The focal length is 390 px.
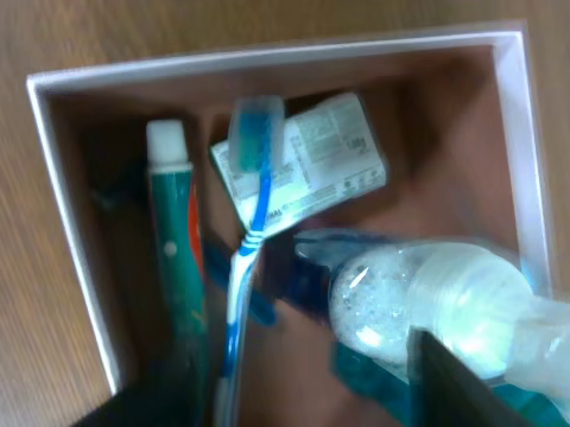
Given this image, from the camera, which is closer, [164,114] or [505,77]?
[505,77]

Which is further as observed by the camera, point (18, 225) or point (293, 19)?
point (293, 19)

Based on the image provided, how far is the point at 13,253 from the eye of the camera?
184mm

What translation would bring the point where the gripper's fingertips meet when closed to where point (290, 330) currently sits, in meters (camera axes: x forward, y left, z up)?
(0.141, -0.001, -0.037)

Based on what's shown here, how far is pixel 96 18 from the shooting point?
0.192 metres

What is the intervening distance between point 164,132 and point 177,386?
136mm

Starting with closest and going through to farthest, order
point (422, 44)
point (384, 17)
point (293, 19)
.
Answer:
point (422, 44) → point (293, 19) → point (384, 17)

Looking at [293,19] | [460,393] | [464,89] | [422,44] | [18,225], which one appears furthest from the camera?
[293,19]

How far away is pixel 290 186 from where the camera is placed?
0.222m

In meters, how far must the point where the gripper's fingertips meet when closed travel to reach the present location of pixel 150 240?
0.133

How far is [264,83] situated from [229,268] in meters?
0.103

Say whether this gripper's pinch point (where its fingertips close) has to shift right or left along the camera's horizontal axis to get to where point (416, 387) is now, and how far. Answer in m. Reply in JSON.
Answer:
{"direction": "right", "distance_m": 0.027}

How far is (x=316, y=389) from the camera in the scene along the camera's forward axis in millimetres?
244

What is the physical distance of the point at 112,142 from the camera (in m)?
0.196

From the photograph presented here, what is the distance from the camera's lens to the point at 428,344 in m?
0.082

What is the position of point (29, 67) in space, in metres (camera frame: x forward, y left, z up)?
(0.183, 0.120, 0.069)

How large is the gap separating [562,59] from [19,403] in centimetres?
44.7

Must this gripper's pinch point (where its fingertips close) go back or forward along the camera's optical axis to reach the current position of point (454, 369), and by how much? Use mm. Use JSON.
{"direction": "back", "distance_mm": 23}

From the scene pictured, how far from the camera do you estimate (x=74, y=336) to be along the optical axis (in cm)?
19.4

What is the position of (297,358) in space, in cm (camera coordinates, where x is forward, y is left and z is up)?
(23.8, -0.8, -9.0)

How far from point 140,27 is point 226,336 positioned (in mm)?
171

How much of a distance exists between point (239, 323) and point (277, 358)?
38 millimetres

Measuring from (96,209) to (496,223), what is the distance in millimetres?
206

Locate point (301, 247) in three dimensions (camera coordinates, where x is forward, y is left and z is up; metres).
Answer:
(0.231, -0.010, -0.020)

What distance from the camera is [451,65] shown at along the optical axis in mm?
209

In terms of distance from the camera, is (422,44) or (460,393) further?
(422,44)

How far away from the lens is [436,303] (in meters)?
0.124
